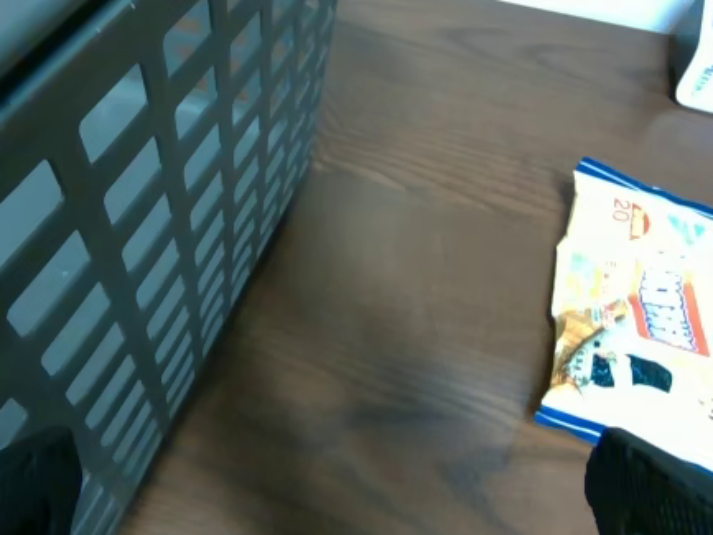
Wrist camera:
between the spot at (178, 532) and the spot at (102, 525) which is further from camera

the spot at (178, 532)

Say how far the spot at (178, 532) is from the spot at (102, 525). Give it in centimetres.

6.2 cm

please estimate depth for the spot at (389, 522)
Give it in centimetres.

29.7 cm

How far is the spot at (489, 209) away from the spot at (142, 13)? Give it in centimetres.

35.9 cm

